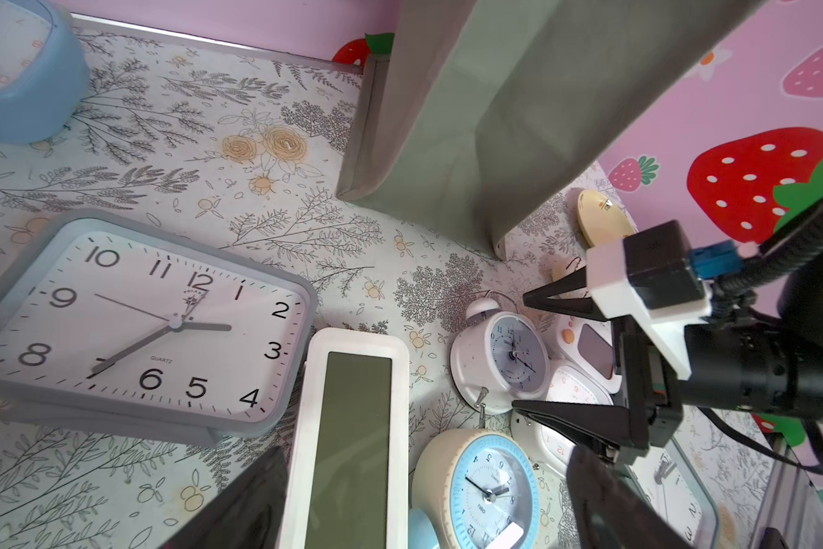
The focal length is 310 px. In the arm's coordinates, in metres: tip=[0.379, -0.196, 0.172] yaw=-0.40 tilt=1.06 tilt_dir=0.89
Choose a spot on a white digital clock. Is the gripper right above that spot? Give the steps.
White digital clock: pixel (347, 440)
Spot straight below the gripper: (347, 464)
Gap right in the picture ≈ -0.001 m
Gap up in the picture ≈ 0.012 m
Picture right, in the arm's axes = (cos(yaw), sin(yaw)) = (cos(-0.40), sin(-0.40)) = (0.921, -0.389)
Picture up, in the arm's axes = (-sin(yaw), cos(yaw)) = (0.389, 0.921)
Move = gap right × picture right + gap up × picture up = -0.001 × (0.921, -0.389) + 0.012 × (0.389, 0.921) = (0.004, 0.011) m
Target = tip + move = (0.379, -0.196) + (0.004, 0.011) = (0.383, -0.185) m
Length of the move = √(0.004² + 0.011²) = 0.012 m
Lined up (within 0.02 m)? 0.012 < 0.02, so yes
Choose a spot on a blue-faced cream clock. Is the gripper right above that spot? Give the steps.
Blue-faced cream clock: pixel (482, 489)
Spot straight below the gripper: (347, 464)
Gap right in the picture ≈ 0.106 m
Gap up in the picture ≈ -0.015 m
Picture right, in the arm's axes = (cos(yaw), sin(yaw)) = (cos(-0.40), sin(-0.40)) = (0.921, -0.389)
Picture up, in the arm's axes = (-sin(yaw), cos(yaw)) = (0.389, 0.921)
Move = gap right × picture right + gap up × picture up = 0.106 × (0.921, -0.389) + (-0.015) × (0.389, 0.921) = (0.092, -0.055) m
Target = tip + move = (0.379, -0.196) + (0.092, -0.055) = (0.471, -0.251) m
Length of the move = √(0.092² + (-0.055)²) = 0.107 m
Lined up (within 0.02 m)? 0.107 ≥ 0.02, so no
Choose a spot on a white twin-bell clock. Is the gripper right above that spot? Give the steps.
White twin-bell clock: pixel (503, 359)
Spot straight below the gripper: (347, 464)
Gap right in the picture ≈ 0.129 m
Gap up in the picture ≈ 0.076 m
Picture right, in the arm's axes = (cos(yaw), sin(yaw)) = (cos(-0.40), sin(-0.40)) = (0.921, -0.389)
Picture up, in the arm's axes = (-sin(yaw), cos(yaw)) = (0.389, 0.921)
Move = gap right × picture right + gap up × picture up = 0.129 × (0.921, -0.389) + 0.076 × (0.389, 0.921) = (0.148, 0.020) m
Target = tip + move = (0.379, -0.196) + (0.148, 0.020) = (0.527, -0.176) m
Length of the move = √(0.148² + 0.020²) = 0.149 m
Lined up (within 0.02 m)? 0.149 ≥ 0.02, so no
